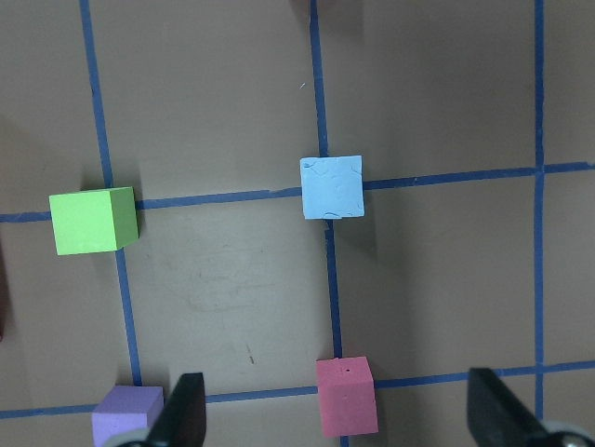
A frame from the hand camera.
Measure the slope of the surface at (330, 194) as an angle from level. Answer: around 2°
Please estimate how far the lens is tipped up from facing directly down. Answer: around 8°
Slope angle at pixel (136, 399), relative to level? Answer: around 85°
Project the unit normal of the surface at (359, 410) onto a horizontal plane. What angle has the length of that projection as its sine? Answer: around 1°
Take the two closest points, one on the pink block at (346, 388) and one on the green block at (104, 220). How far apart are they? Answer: around 244 mm
